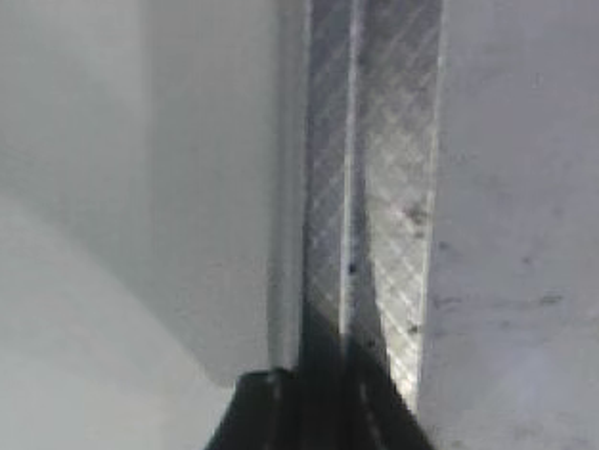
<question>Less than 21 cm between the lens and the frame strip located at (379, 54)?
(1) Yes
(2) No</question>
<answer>1</answer>
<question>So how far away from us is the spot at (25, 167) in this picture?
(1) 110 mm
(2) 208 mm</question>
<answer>1</answer>
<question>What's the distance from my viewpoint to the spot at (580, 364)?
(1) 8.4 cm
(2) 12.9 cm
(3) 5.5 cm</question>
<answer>2</answer>
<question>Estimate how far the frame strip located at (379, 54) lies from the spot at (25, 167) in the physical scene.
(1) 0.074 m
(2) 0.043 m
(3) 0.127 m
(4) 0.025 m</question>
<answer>2</answer>
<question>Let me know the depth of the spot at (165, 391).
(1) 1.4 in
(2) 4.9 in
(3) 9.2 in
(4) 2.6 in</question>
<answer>2</answer>
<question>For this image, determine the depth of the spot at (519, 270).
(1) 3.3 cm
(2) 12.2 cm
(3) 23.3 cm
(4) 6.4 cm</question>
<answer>2</answer>
